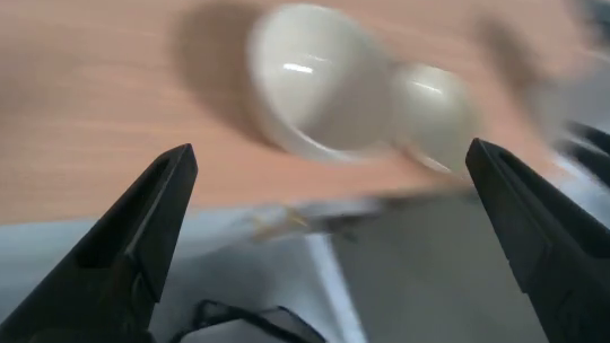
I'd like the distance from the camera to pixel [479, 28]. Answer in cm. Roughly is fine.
Somewhere near 58 centimetres.
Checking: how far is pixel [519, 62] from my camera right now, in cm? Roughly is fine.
Close to 62 centimetres.
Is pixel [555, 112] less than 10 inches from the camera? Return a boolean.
false
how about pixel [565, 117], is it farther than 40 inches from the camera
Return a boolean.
false
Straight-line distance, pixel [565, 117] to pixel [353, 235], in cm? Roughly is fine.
About 63 centimetres apart.
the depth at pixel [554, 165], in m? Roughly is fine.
About 0.58 metres from the camera.
